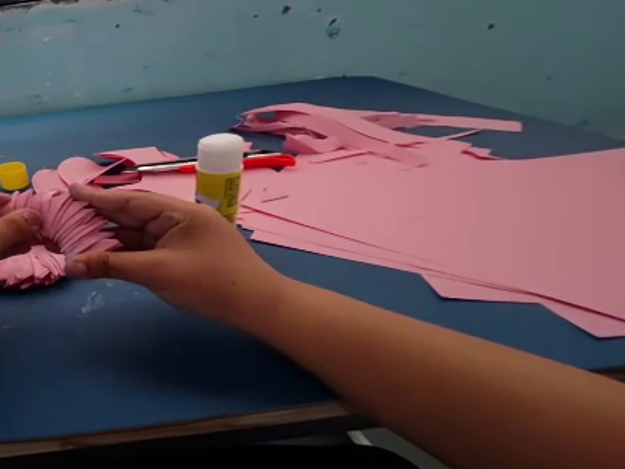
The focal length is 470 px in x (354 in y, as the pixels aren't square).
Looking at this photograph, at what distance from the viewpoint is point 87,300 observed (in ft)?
0.978

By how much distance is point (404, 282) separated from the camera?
375mm

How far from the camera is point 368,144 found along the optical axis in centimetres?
56.6

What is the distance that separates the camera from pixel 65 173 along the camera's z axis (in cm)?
43.2

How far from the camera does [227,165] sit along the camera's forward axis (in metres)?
0.326

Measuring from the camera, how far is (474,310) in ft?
1.187

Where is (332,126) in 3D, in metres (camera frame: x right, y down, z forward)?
(0.023, -0.153, 0.582)

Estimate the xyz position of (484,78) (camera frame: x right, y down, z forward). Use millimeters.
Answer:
(271, -365, 1057)

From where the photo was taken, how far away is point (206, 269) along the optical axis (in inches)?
9.58

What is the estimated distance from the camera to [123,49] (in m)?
0.670

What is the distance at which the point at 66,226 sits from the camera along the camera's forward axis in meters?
0.243

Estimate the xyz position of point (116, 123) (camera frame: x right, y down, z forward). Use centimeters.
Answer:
(-26.8, -22.5, 70.1)
